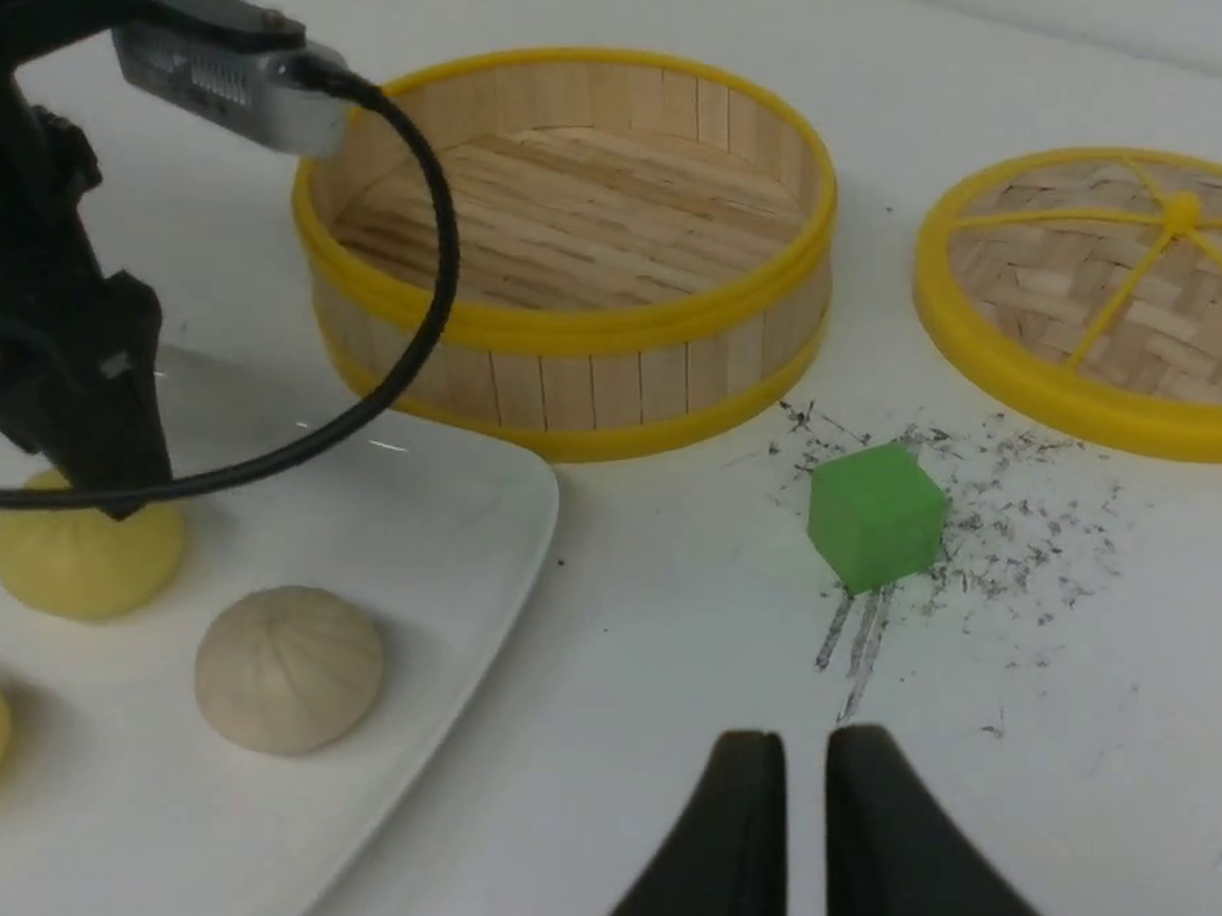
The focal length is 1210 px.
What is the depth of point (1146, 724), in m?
0.389
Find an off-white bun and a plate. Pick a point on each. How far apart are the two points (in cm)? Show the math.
Off-white bun: pixel (293, 655), depth ≈ 34.6 cm
Plate: pixel (150, 846), depth ≈ 34.2 cm
Offset in the image plane ≈ 6.5 cm
Depth offset = 34.6 - 34.2 = 0.4 cm
Distance = √(offset in the image plane² + depth offset²) = √(6.5² + 0.4²) = 6.5 cm
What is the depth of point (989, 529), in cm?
45.2
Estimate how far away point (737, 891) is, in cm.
8.5
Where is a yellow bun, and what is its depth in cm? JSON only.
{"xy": [85, 565], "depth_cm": 38.0}
